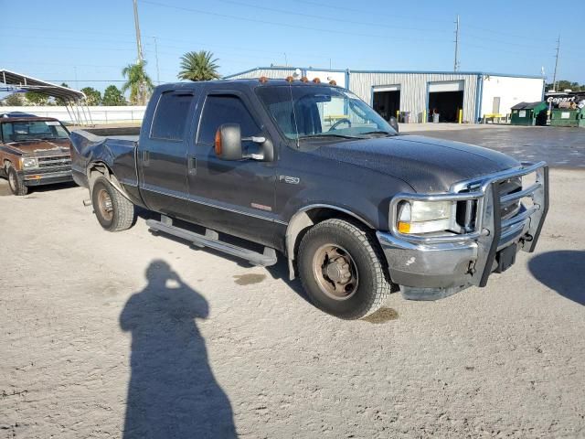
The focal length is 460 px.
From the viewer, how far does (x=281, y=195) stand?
4164 mm

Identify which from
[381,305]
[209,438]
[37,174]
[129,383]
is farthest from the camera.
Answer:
[37,174]

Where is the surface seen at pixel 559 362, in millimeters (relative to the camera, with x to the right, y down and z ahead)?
(1892, 1012, 3275)

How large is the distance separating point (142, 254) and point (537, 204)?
4467 mm

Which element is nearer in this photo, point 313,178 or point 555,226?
point 313,178

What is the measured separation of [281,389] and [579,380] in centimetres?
197

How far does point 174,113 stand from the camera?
17.6 ft

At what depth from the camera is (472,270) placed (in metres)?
3.40

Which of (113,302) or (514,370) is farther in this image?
(113,302)

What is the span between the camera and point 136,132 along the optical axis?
8.95 metres

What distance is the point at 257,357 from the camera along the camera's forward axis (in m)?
3.43

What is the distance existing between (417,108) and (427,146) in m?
46.0

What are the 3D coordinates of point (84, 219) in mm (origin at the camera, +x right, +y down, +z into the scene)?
(-3545, -8, 7891)

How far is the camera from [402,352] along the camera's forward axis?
11.4ft

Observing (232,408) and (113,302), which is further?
(113,302)

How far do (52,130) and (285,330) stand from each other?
10.0 meters

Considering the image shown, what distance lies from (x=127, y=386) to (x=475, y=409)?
7.32ft

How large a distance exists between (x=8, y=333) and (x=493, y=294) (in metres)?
4.34

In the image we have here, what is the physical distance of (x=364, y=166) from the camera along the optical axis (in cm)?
362

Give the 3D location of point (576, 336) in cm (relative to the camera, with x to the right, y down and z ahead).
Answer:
(223, 92, 363)

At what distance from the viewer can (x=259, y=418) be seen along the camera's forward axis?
276 cm

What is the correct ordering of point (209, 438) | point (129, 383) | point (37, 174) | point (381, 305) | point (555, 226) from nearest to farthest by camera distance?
point (209, 438)
point (129, 383)
point (381, 305)
point (555, 226)
point (37, 174)

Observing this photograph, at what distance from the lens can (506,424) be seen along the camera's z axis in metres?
2.67
